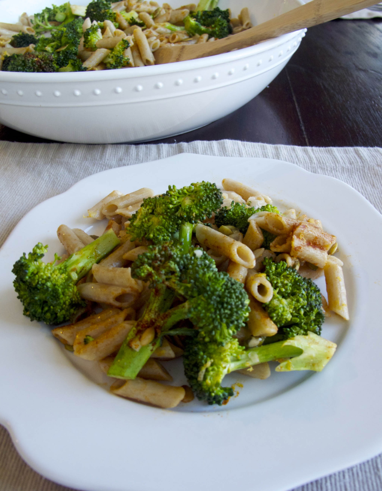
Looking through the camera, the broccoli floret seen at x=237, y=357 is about 290 millimeters away.
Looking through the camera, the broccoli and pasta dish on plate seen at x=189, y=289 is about 290 millimeters away.
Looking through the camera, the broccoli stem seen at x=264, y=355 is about 294 millimeters away.
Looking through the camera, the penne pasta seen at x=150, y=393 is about 287 millimeters away.
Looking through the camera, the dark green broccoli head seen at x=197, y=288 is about 288 millimeters away.
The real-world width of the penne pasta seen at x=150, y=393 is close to 13 millimeters.
